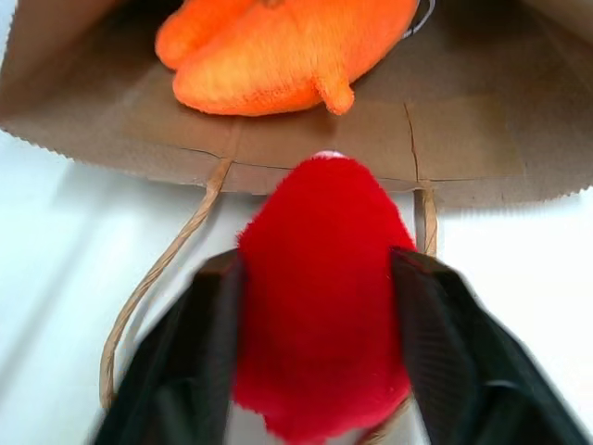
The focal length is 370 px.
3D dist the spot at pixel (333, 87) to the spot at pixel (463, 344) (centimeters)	9
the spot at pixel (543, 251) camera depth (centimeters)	14
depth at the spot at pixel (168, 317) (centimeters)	7
